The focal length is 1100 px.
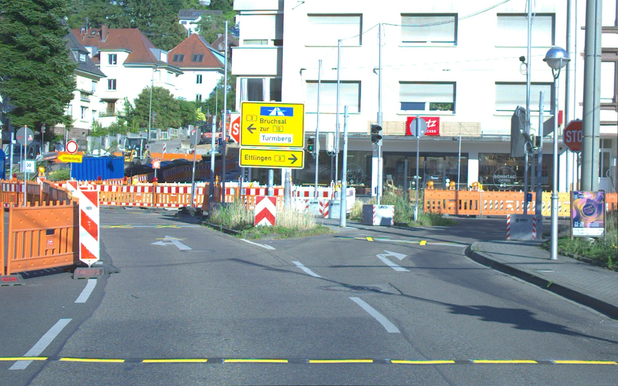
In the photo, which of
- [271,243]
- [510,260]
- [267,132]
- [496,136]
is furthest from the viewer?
[496,136]

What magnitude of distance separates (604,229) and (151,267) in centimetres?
895

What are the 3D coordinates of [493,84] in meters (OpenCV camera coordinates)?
(8.13, -4.54, 48.09)

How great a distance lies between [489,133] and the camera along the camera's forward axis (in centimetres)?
4688

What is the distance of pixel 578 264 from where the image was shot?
60.8 ft

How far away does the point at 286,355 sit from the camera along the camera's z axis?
9.37 m

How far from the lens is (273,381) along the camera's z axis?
8338 mm

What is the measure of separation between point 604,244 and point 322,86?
29379 mm

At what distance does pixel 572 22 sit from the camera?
47478 millimetres

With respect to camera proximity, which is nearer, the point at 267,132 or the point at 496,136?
the point at 267,132

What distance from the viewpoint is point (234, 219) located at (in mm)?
30000

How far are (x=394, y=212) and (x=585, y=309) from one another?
1956 centimetres

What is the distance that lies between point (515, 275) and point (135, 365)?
10300mm

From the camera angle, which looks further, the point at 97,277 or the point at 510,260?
the point at 510,260

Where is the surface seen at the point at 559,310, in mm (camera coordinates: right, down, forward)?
(2978, 1423, 13008)

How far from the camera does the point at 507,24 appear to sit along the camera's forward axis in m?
48.2

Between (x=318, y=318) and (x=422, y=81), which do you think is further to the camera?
(x=422, y=81)

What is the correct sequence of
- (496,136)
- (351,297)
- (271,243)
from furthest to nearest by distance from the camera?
(496,136), (271,243), (351,297)

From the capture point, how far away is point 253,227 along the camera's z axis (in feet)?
94.2

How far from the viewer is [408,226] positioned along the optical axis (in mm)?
32415

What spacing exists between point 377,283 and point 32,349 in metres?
7.21

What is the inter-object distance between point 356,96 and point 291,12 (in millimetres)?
5012

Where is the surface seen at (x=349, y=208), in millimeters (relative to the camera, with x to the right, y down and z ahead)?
(1411, 636, 36908)
